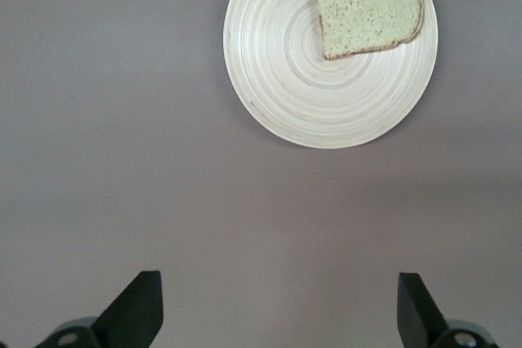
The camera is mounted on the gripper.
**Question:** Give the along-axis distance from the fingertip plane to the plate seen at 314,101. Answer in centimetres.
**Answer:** 43.9 cm ahead.

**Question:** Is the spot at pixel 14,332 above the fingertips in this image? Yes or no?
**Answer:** No.

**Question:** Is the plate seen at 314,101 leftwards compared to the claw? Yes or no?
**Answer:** No.

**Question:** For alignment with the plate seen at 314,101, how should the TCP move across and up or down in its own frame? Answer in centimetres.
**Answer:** It's 2.4 cm right and 8.8 cm up.

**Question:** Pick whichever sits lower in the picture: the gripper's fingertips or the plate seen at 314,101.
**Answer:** The gripper's fingertips are lower in the picture.

